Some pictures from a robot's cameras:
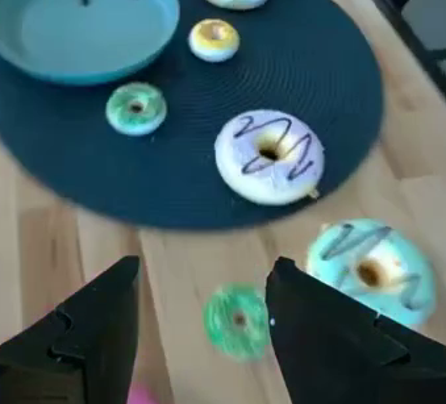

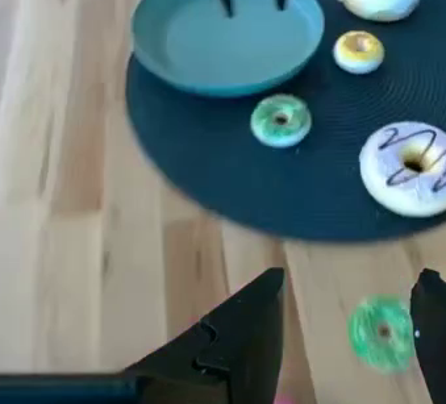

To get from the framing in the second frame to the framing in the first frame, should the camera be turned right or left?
right
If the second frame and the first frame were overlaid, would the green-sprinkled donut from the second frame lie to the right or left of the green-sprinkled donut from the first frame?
right
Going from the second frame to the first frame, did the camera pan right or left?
right
